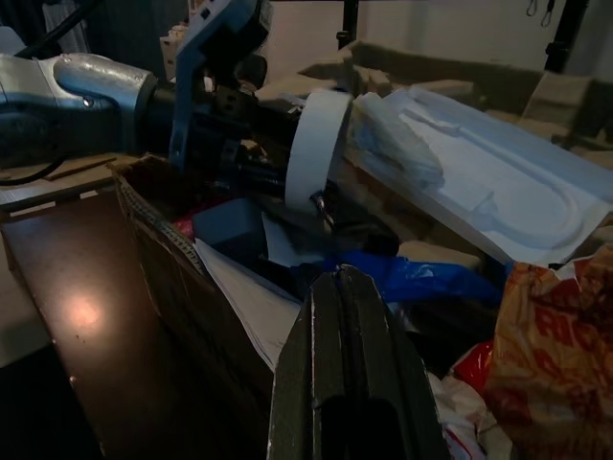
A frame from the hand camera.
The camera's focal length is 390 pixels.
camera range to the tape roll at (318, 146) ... 22.1 cm
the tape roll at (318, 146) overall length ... 7.4 cm
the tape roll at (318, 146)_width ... 3.1 cm
